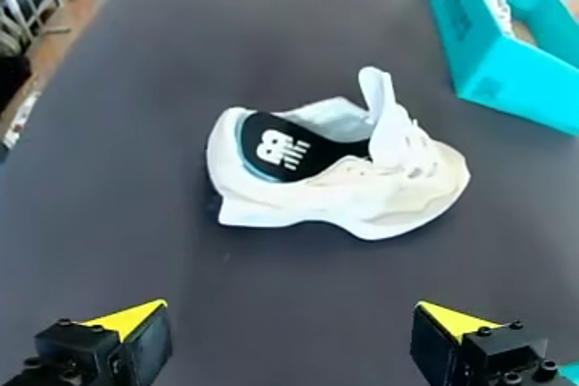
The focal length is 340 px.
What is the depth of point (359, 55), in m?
0.49
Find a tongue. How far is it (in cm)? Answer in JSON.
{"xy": [390, 119], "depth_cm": 24.6}
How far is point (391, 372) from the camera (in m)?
0.30
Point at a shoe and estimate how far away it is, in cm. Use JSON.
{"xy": [340, 163], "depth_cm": 27.5}
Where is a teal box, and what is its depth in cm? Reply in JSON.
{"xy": [554, 82], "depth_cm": 39.3}
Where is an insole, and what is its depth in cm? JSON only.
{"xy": [282, 150], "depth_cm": 29.4}
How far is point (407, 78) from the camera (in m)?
0.48
